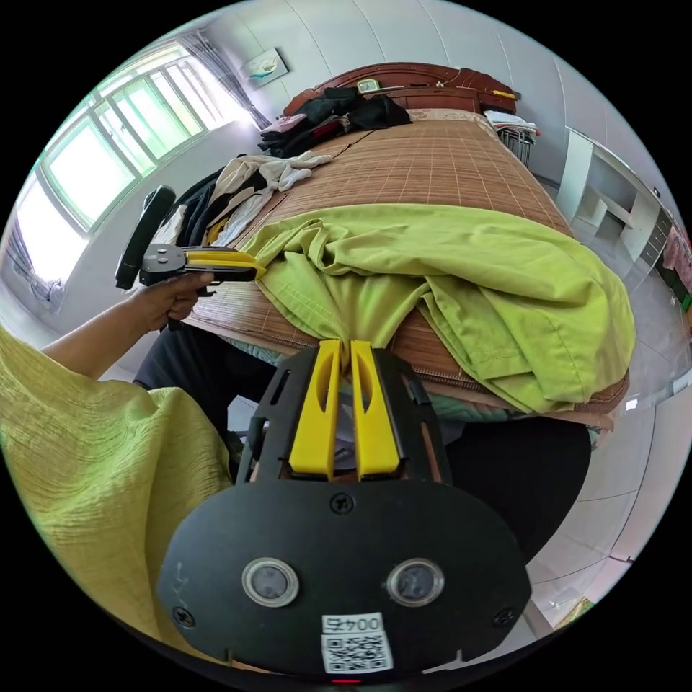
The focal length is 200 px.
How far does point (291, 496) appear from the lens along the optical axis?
0.05m

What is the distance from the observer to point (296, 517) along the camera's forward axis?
0.135 feet

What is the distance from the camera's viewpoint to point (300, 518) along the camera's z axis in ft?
0.14

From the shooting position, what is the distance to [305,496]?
4.7cm

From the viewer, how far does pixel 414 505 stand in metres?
0.04

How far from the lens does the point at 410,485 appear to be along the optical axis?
0.05m

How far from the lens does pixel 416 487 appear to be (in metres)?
0.05

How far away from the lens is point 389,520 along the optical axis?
4.1 centimetres
